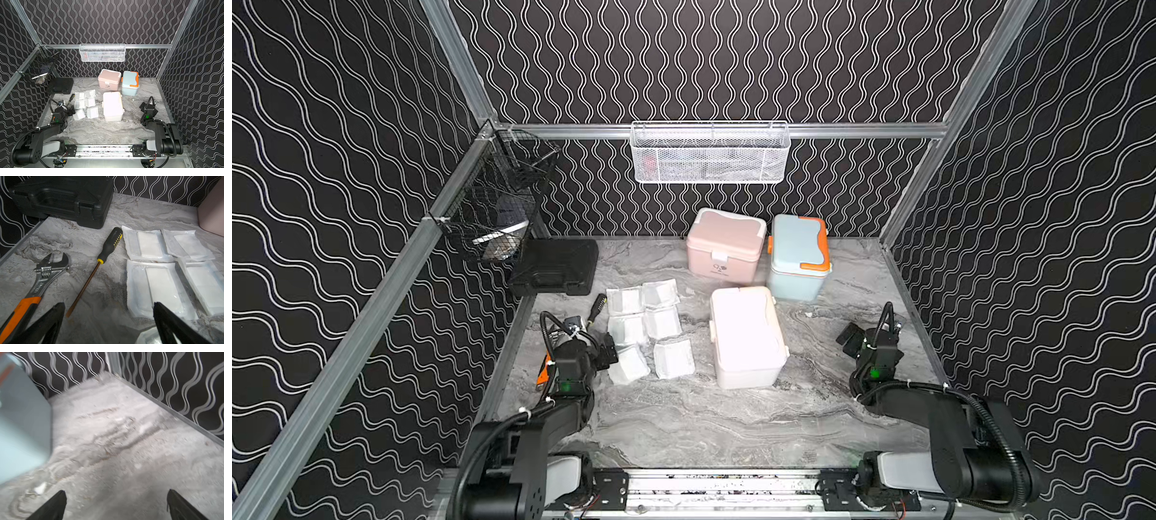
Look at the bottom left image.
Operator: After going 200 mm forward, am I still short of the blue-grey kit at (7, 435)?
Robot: No.
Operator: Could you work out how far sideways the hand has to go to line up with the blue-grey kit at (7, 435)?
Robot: Left 6.4 in.
